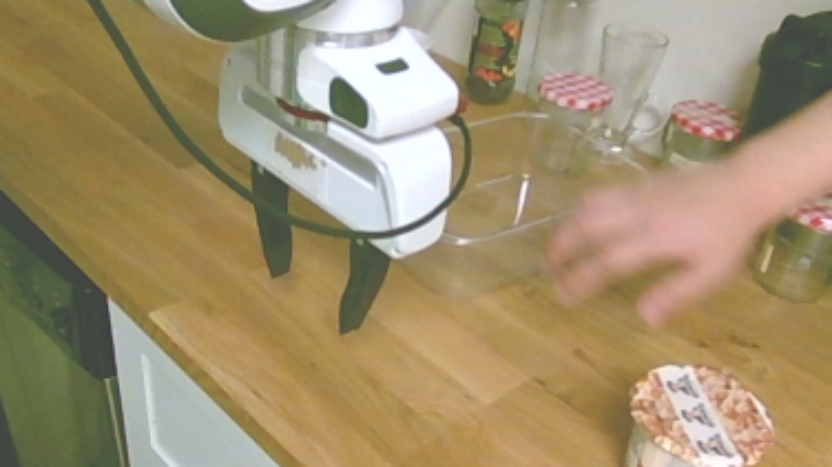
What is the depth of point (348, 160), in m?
0.536
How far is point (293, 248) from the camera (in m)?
0.665
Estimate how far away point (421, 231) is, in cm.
52.6
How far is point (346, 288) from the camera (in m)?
0.596
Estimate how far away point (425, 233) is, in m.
0.529
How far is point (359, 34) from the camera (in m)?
0.492
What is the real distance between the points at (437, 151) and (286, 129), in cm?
11.5
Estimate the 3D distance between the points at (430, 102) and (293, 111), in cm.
9.2
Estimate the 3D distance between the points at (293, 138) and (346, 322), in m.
0.132
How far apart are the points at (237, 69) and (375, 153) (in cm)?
14.9
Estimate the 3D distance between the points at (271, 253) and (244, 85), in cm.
12.7
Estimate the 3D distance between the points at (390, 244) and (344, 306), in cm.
9.2
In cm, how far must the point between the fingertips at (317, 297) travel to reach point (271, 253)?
4.9
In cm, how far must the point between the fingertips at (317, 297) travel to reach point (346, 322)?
4.9
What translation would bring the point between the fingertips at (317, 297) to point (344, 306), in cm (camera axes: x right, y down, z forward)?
2.3, 0.7, -4.4
